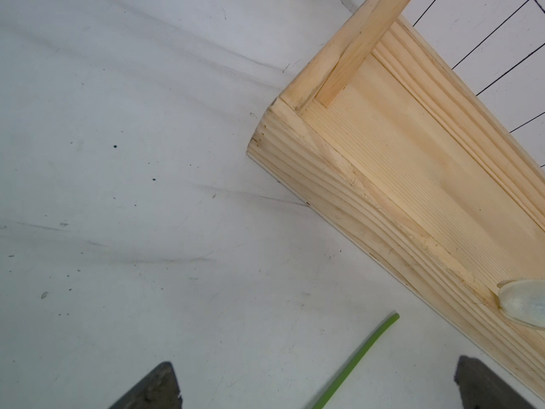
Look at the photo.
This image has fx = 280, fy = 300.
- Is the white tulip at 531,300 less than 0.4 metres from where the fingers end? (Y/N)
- Y
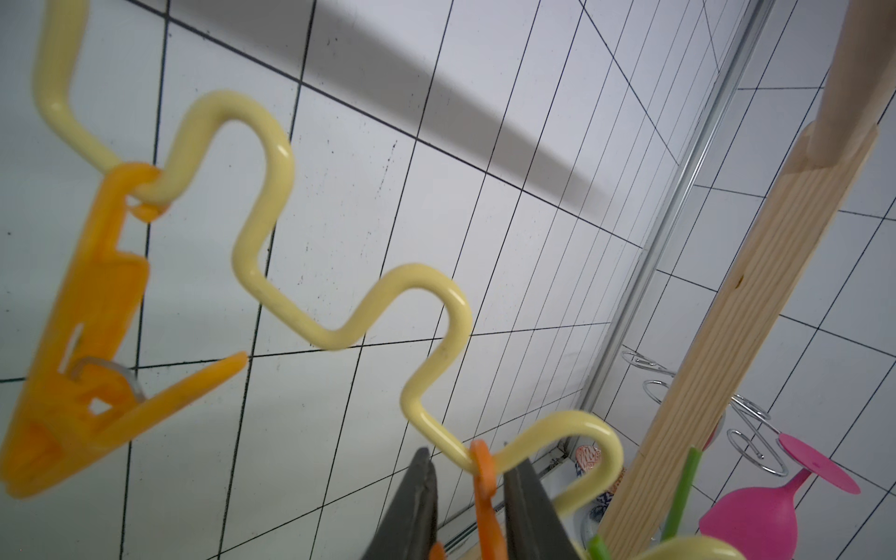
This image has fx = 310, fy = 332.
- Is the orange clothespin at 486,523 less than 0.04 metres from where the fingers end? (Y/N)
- Y
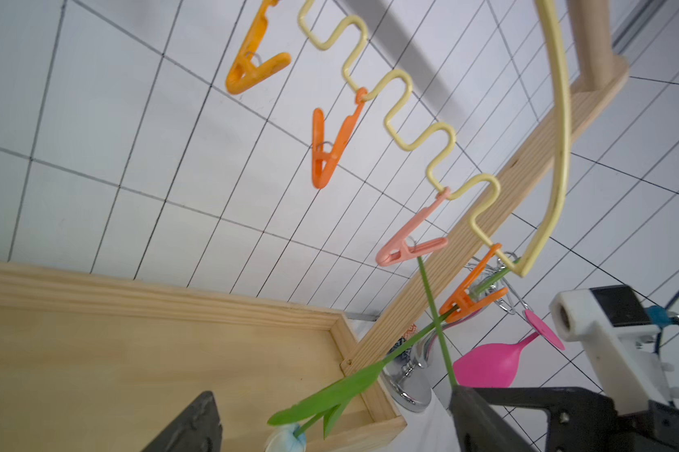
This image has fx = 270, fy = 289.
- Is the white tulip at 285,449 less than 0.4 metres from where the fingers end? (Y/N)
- Y
